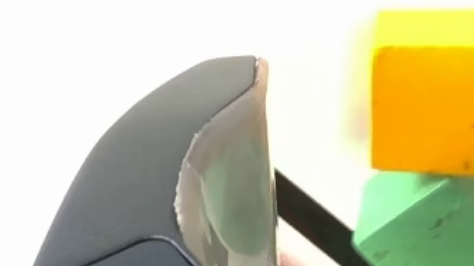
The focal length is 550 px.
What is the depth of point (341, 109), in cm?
20.7
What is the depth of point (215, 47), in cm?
21.0
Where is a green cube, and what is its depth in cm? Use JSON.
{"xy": [442, 235], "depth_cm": 17.2}
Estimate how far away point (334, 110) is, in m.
0.208
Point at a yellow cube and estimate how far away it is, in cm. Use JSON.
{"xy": [445, 64], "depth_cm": 15.0}
